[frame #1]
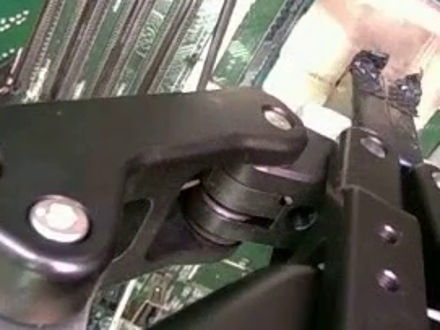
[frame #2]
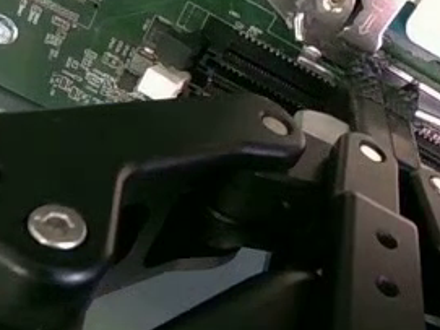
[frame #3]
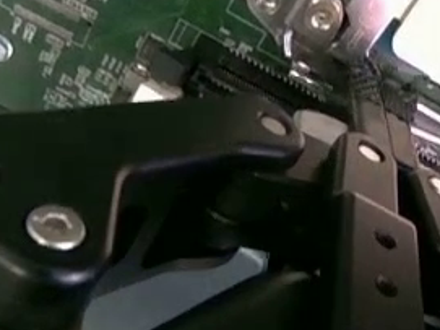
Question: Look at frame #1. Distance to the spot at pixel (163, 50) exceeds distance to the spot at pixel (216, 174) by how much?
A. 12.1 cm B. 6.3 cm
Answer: B. 6.3 cm

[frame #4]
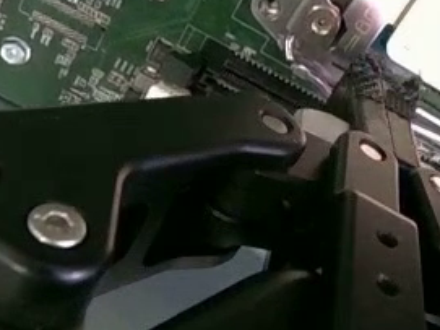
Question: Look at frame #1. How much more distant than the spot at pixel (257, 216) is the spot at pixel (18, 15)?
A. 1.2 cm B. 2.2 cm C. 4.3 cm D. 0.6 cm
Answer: C. 4.3 cm

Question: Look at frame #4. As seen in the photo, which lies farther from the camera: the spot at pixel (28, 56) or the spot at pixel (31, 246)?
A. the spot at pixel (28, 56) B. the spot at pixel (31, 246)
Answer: A. the spot at pixel (28, 56)

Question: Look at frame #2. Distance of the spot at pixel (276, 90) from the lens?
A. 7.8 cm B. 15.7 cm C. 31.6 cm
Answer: B. 15.7 cm

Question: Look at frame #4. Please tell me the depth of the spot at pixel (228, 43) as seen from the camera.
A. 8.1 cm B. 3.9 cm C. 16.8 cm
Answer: C. 16.8 cm

